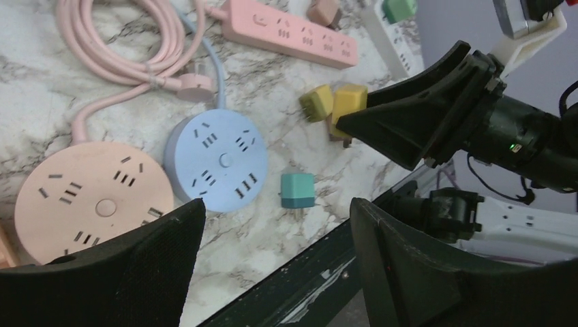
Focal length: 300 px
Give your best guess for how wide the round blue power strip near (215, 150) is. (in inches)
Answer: About 4.3 inches
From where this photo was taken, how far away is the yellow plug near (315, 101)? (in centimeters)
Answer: About 40.6 centimeters
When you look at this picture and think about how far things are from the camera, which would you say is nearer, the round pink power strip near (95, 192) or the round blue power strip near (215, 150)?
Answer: The round pink power strip
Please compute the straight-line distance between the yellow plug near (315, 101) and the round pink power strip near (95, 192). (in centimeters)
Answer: About 28.0 centimeters
